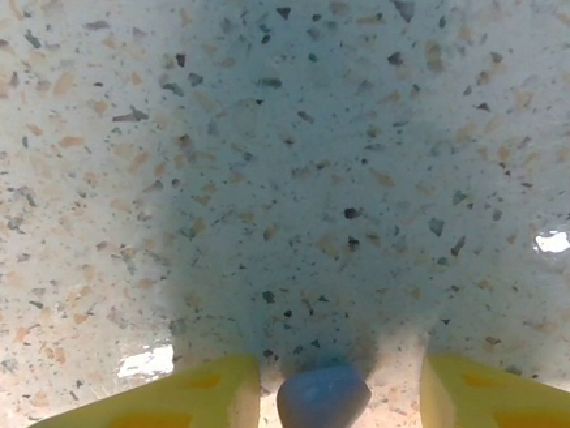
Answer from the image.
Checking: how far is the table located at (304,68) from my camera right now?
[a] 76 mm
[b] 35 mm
a

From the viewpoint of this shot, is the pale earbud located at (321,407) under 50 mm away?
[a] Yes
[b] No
b

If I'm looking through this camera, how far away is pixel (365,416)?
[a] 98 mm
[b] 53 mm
a

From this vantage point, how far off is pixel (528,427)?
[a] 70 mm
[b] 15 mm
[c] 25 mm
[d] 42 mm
a

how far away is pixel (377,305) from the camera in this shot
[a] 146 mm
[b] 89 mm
b

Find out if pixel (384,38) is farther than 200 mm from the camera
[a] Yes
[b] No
b

